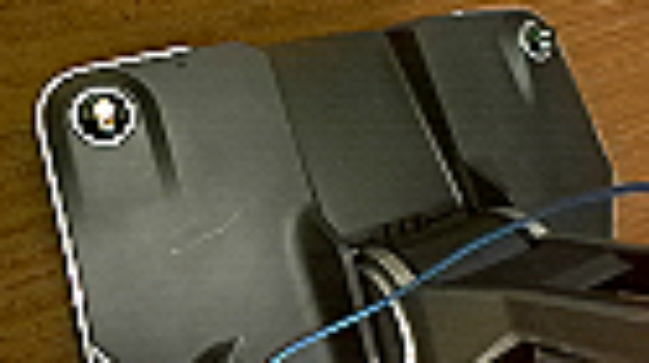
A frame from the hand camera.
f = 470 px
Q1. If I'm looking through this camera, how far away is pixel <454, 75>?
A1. 0.570 meters

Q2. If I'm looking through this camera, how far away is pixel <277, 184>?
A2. 0.461 meters

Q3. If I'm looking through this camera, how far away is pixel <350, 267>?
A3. 0.420 meters

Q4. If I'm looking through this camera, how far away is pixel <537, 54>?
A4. 0.616 meters

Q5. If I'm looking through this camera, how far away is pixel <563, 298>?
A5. 0.293 meters

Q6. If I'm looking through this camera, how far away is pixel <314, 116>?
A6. 0.532 meters

